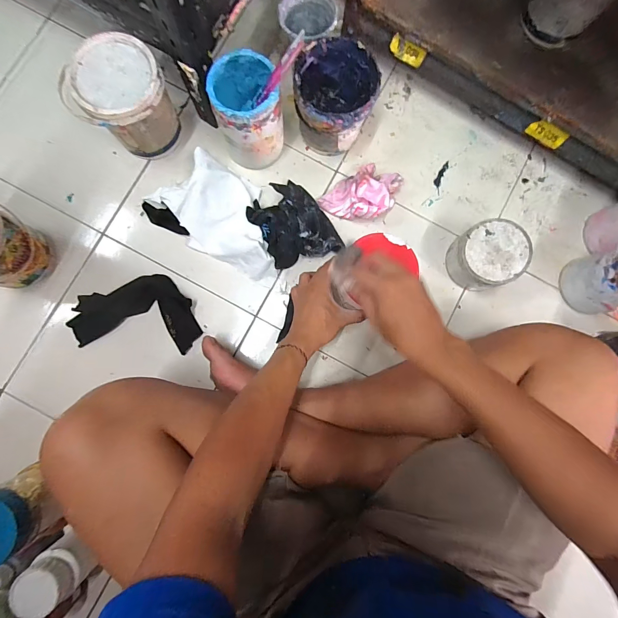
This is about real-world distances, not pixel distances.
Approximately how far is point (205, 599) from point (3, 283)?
1.790 ft

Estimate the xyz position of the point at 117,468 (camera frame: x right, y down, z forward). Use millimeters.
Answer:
(-185, 153, 312)

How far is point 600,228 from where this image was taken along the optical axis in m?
0.564

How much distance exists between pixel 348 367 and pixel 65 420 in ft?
1.264

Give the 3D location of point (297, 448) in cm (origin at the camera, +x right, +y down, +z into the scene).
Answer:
(-1.5, 18.3, 42.5)

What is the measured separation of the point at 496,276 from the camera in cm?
49.2

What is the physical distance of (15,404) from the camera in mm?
545

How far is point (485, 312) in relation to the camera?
57.6 cm

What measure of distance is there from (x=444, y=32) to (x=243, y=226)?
45.9cm

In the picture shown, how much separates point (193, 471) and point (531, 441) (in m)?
0.301

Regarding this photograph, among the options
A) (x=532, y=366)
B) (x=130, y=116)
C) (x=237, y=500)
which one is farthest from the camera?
(x=130, y=116)

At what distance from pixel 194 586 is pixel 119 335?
1.434ft

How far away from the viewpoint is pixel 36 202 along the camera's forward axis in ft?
1.856

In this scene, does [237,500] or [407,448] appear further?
[407,448]

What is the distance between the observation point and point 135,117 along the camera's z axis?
45.7 centimetres

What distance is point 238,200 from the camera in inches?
21.28

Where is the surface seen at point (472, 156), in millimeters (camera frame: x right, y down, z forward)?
(307, -288, 609)

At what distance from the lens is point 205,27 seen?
44.0 cm

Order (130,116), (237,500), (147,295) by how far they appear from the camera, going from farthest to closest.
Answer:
(147,295) > (130,116) > (237,500)

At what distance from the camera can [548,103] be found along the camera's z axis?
0.514 meters

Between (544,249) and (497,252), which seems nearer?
(497,252)

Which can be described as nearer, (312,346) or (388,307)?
(388,307)

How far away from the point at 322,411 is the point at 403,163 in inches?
18.28
